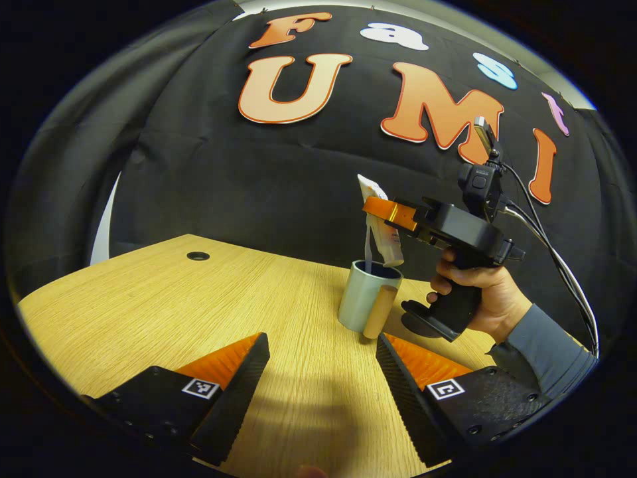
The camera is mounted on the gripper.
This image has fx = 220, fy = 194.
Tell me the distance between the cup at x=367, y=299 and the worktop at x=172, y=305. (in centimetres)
They're about 30.7 cm apart.
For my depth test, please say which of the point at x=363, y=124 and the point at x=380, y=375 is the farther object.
The farther one is the point at x=363, y=124.
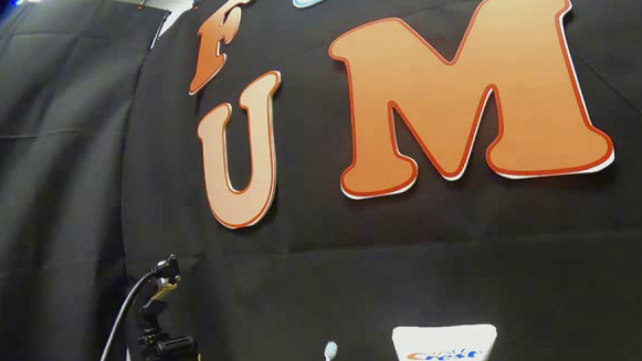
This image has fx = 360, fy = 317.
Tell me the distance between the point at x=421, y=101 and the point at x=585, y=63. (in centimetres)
They're about 21.5 cm apart.
